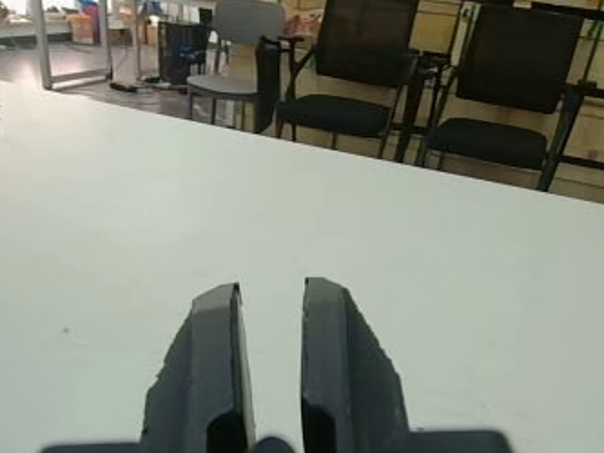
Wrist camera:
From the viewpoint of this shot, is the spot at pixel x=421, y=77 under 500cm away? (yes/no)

Yes

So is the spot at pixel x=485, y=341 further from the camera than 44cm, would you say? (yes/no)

No

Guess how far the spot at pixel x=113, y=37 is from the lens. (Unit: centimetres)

Its depth is about 493.2cm.

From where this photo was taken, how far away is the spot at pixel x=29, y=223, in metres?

0.389m.

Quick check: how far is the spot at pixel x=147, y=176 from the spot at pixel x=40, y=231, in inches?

5.6in or so.

